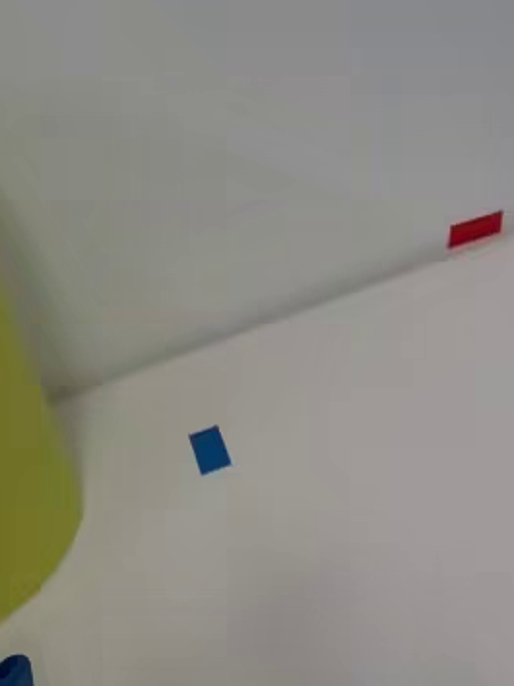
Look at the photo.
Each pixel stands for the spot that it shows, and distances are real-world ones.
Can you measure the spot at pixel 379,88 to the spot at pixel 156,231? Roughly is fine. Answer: 159 mm
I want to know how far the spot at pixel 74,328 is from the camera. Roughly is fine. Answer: 497 mm
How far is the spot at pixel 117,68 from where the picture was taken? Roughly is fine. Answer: 421 mm
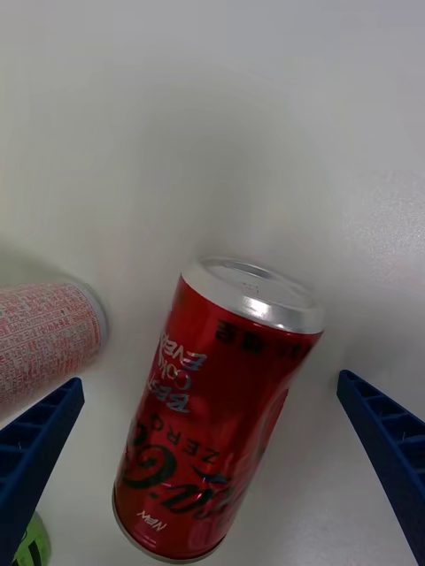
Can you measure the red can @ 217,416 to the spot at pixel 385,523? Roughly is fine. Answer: 103 mm
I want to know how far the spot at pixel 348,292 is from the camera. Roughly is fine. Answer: 136 mm
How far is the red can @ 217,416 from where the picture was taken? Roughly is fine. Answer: 105 mm
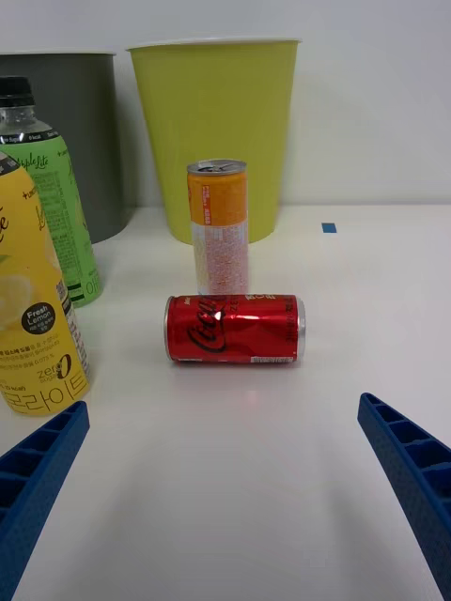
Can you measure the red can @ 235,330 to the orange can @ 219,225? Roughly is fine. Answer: 97 mm
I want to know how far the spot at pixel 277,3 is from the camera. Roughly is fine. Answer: 466 mm
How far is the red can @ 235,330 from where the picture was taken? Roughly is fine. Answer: 271 mm
